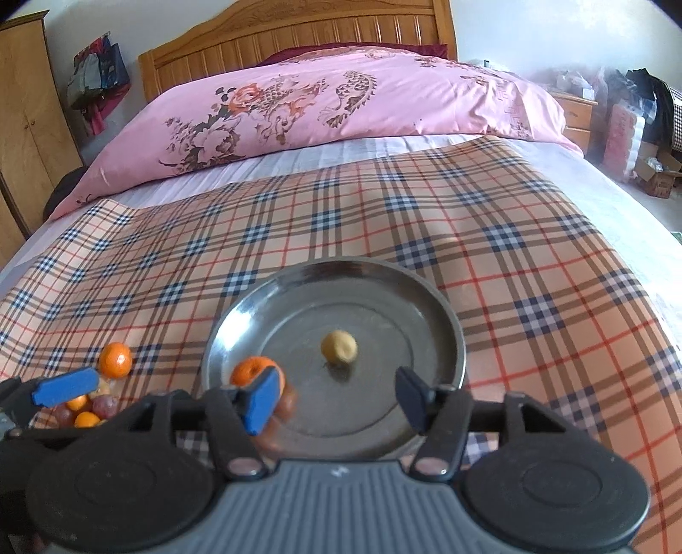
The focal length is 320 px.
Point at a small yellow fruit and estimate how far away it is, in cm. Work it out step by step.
Location: (338, 346)
Edge pixels: (326, 335), (353, 362)
Apparent size = sqrt((353 - 326)^2 + (362 - 335)^2) = 38 px
True size ≈ 3.1 cm
Distance = focal length * true size / apparent size = 320 * 3.1 / 38 = 26.1 cm
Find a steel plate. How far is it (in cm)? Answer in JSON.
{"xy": [443, 307], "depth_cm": 25.6}
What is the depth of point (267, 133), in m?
0.686
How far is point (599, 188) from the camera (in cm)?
48.4
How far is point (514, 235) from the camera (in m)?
0.301
